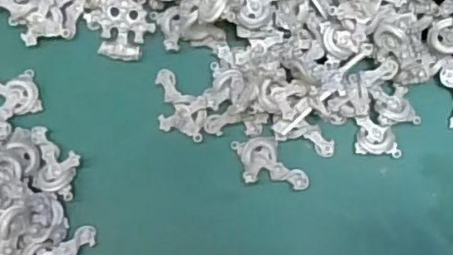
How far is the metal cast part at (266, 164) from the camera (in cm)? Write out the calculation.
Edge pixels: (233, 145), (307, 188)
Actual span ≈ 5.3 cm
Apparent span = √((307 − 233)² + (188 − 145)²) = 86 px
Focal length ≈ 610 px
Distance from the camera = focal length × actual span ÷ apparent span = 610 × 5.3 ÷ 86 = 37.6 cm
